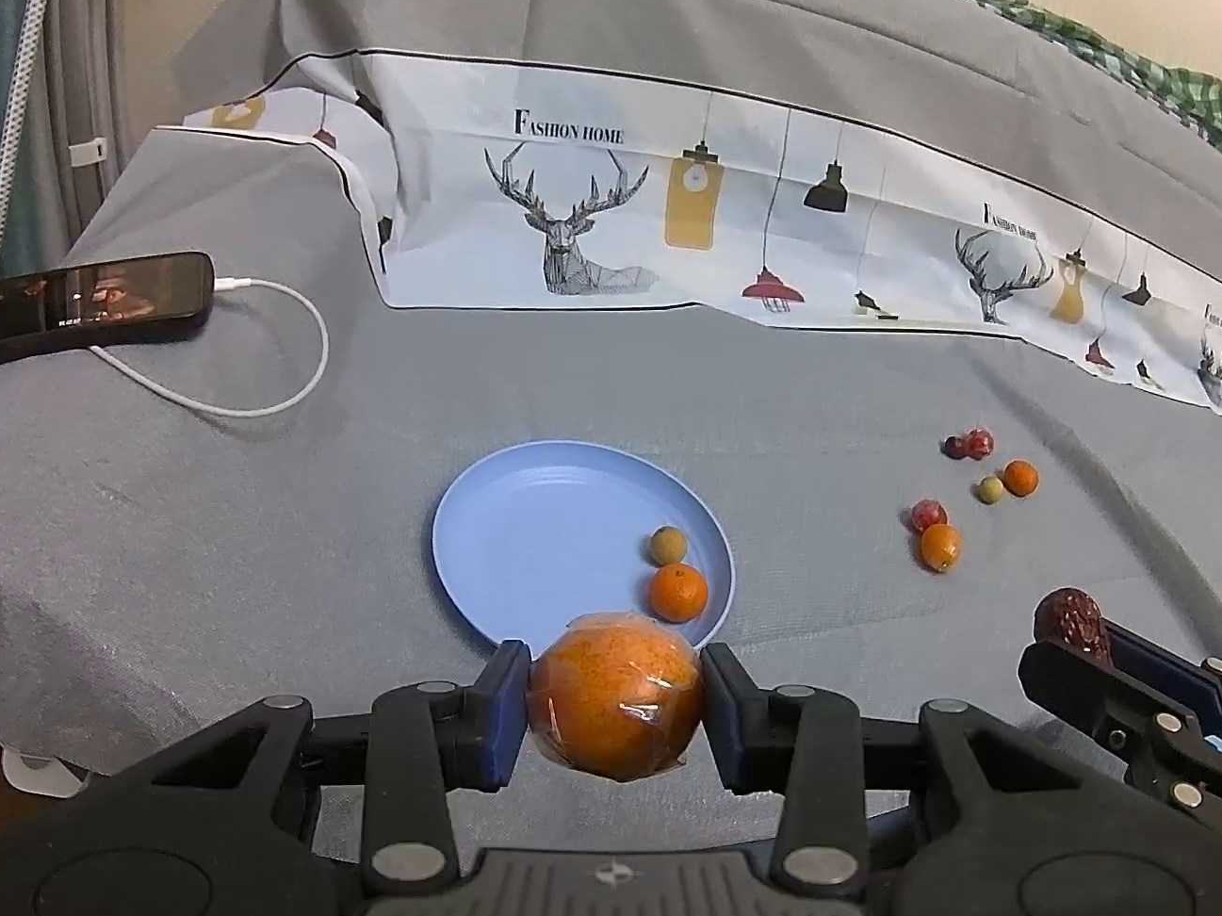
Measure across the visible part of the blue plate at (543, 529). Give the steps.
True span: about 19.5 cm
Opposite edges: (433, 555), (724, 536)
Span in the image = sqrt((724 - 433)^2 + (555 - 536)^2) = 292 px
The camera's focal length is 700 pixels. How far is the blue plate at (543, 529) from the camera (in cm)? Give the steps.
Distance from the camera = focal length * true span / span in the image = 700 * 19.5 / 292 = 46.7 cm
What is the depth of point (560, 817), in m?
0.334
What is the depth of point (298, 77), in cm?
60.3
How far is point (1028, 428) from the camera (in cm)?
70.7
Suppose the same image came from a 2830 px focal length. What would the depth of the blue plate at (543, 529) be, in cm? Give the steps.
Distance from the camera = focal length * true span / span in the image = 2830 * 19.5 / 292 = 189.0 cm
